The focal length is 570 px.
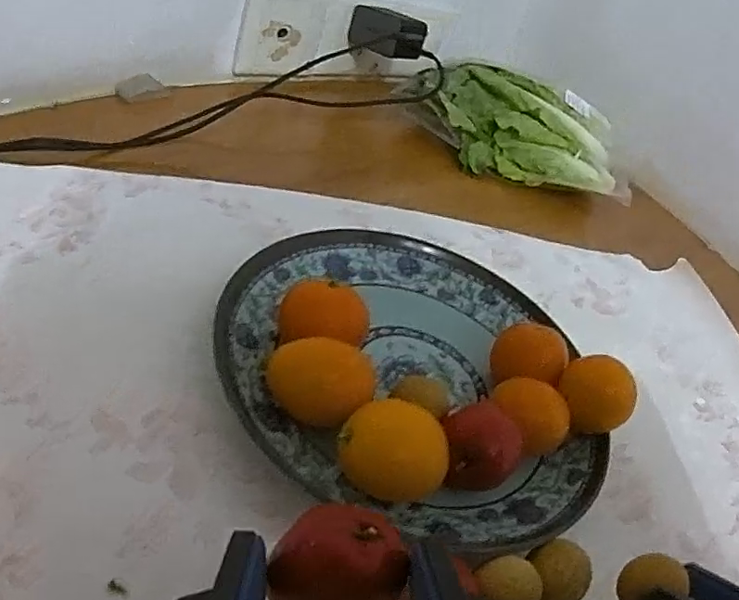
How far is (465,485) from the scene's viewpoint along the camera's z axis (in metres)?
0.196

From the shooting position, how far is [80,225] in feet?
0.874

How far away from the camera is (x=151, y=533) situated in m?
0.158

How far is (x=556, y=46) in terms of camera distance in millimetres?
687

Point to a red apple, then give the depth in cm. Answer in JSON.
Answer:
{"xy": [338, 582], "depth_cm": 10.9}

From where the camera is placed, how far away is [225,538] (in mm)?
165

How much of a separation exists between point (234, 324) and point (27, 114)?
0.953 ft

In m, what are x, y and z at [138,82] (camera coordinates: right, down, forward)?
(-0.183, -0.187, 0.420)

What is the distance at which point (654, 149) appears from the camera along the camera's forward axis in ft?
2.088

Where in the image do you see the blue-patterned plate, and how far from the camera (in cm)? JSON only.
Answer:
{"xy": [264, 290], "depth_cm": 24.6}

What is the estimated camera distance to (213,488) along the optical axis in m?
0.178

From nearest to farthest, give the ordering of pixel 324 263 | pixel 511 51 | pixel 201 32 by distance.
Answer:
1. pixel 324 263
2. pixel 201 32
3. pixel 511 51

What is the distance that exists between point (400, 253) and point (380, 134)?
0.217 metres

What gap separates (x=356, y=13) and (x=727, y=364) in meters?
0.455

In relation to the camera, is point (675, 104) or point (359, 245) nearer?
point (359, 245)

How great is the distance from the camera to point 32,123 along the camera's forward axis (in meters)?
0.352

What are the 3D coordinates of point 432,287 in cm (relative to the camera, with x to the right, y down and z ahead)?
(3.3, -0.7, 29.6)

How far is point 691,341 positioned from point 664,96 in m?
0.391

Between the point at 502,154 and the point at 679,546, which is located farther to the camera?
the point at 502,154
